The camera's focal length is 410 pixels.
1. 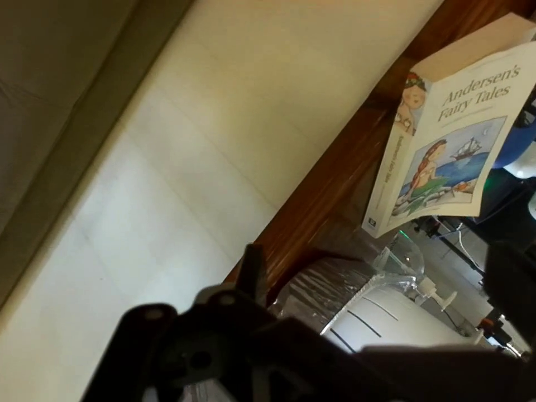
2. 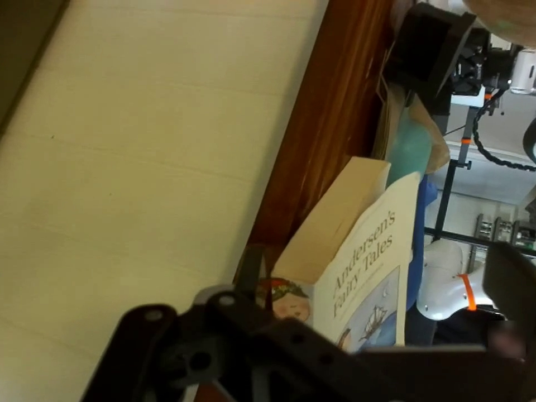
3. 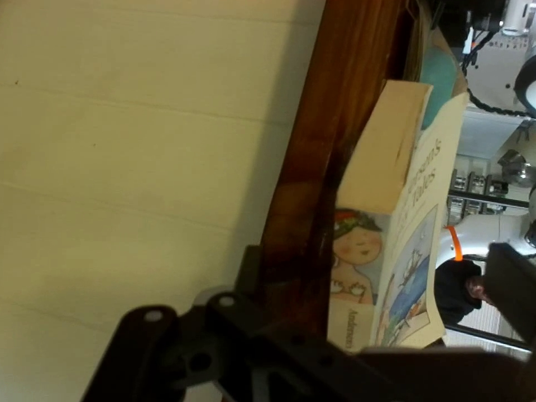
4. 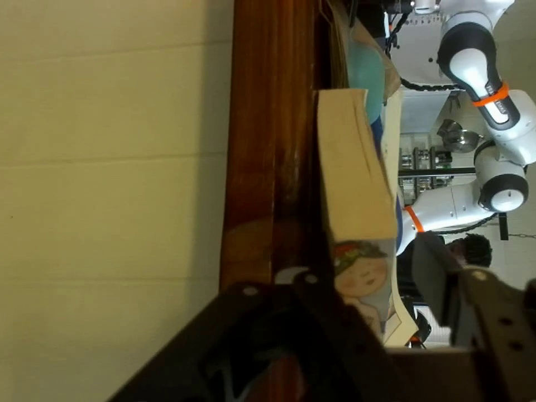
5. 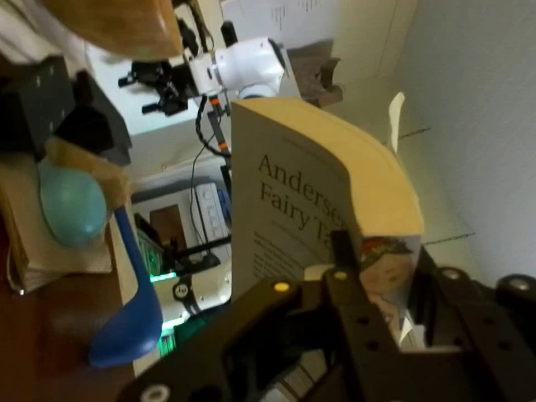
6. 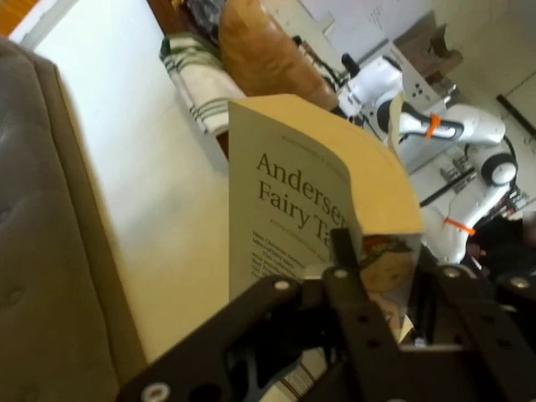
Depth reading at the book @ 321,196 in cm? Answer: About 17 cm from the camera.
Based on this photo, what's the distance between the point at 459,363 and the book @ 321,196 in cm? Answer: Approximately 10 cm.
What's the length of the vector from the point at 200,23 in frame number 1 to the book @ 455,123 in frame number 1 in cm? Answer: I'd say 38 cm.
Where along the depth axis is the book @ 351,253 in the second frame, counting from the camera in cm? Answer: It's about 23 cm away.
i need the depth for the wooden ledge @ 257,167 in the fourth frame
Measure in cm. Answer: Around 21 cm.
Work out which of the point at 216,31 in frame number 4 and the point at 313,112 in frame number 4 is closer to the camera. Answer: The point at 313,112 in frame number 4.
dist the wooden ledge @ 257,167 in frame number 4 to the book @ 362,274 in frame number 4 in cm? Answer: About 9 cm.
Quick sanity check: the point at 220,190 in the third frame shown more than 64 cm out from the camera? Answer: Nope
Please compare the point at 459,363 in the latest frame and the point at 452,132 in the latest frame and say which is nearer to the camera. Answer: It's the point at 459,363 in the latest frame.
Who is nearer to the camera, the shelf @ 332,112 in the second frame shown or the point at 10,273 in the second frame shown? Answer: The shelf @ 332,112 in the second frame shown is closest.
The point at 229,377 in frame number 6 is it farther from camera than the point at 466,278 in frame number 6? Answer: Nope
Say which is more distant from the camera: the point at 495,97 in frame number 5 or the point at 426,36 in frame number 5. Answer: The more distant is the point at 426,36 in frame number 5.
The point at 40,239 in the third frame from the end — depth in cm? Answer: I'd estimate 31 cm.
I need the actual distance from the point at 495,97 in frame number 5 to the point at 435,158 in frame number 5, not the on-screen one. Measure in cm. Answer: Roughly 82 cm in a straight line.
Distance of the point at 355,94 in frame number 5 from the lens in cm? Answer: 324 cm from the camera.
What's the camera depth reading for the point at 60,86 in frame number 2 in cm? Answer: Close to 47 cm.
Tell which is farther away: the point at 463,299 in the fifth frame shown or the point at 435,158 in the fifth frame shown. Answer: I'd go with the point at 435,158 in the fifth frame shown.
